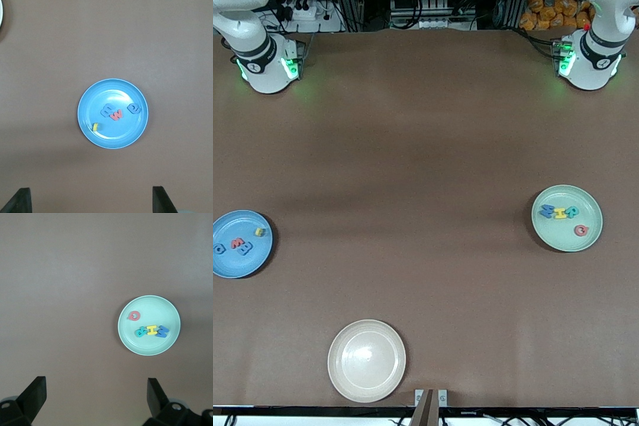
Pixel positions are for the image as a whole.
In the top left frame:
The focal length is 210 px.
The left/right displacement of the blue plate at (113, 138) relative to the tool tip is 4 centimetres right.
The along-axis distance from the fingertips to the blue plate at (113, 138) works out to 43 centimetres.
